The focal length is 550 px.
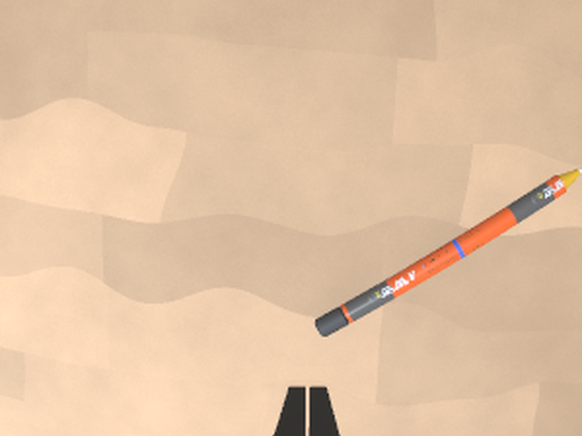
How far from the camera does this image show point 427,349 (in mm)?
223

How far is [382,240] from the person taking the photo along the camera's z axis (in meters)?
0.217

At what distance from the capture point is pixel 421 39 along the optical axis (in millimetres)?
203

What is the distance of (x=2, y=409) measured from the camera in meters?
0.242

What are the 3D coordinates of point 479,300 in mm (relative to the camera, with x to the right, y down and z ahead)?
(78, 35, 218)

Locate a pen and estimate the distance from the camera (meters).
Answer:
(446, 254), 0.208 meters

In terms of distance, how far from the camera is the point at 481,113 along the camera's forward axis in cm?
20.6

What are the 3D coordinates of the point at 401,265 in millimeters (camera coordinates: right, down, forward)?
(44, 19, 218)

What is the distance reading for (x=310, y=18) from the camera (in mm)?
204

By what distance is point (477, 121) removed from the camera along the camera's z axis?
0.207 metres

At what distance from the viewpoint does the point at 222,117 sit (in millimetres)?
212

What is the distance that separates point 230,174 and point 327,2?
7.7 centimetres
